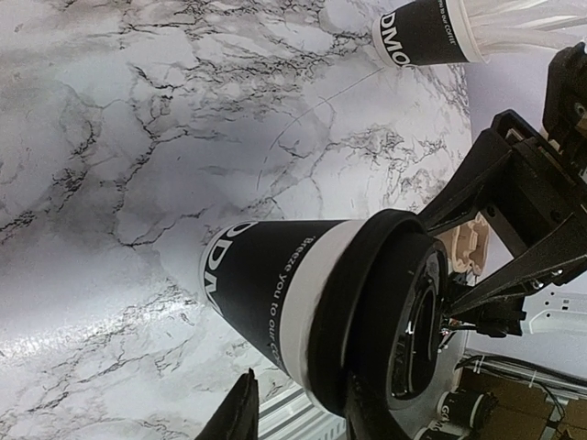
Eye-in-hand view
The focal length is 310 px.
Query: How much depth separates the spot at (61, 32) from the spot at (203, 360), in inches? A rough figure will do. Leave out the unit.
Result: 3
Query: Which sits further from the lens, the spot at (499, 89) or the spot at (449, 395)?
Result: spot at (449, 395)
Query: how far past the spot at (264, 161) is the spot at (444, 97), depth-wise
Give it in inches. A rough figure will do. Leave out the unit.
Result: 8
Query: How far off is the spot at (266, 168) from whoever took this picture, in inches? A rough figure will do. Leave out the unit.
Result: 8
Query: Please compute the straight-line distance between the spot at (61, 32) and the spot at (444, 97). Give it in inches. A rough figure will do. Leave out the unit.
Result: 19
